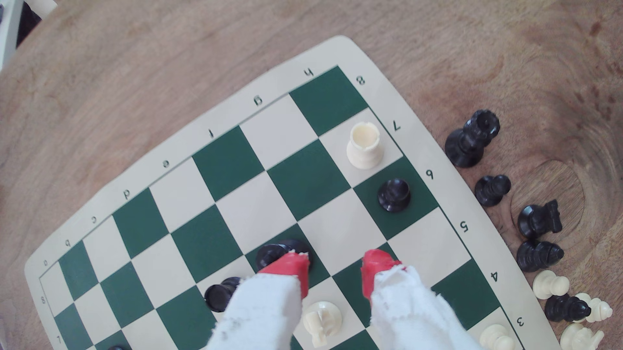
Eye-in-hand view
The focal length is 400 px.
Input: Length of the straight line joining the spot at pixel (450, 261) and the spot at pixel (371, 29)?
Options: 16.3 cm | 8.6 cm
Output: 16.3 cm
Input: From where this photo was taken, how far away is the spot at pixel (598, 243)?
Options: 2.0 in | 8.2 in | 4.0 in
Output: 8.2 in
